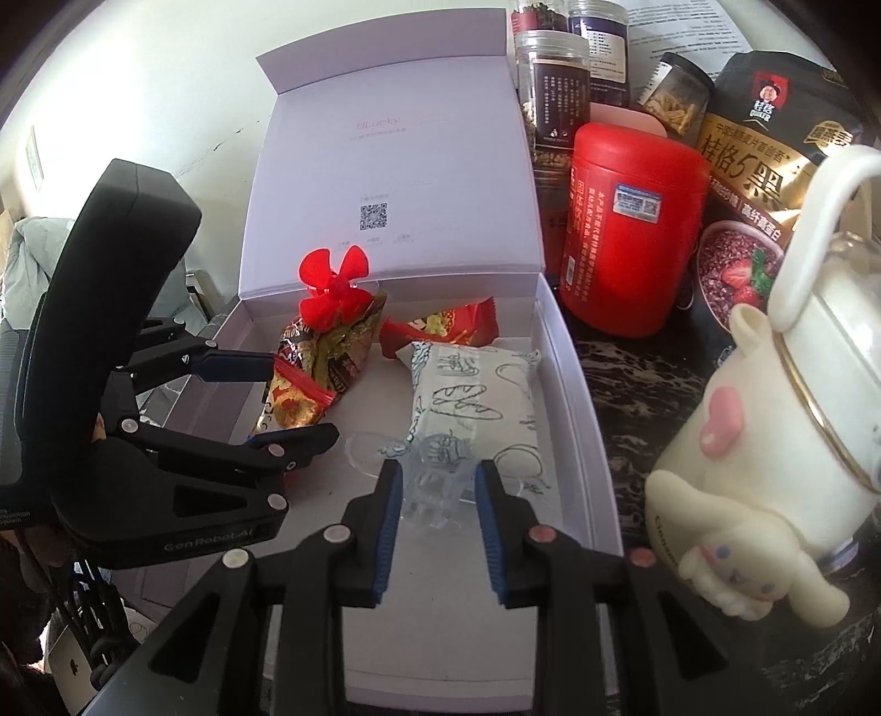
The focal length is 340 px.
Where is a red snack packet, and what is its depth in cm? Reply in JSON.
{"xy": [469, 324], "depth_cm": 19.9}
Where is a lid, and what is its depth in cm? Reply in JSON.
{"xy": [625, 150], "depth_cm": 14.3}
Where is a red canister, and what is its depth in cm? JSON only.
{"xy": [637, 190], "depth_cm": 15.2}
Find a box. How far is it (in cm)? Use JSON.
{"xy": [399, 113], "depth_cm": 20.6}
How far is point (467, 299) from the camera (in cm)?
21.8
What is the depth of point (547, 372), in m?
0.192
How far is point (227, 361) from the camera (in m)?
0.157
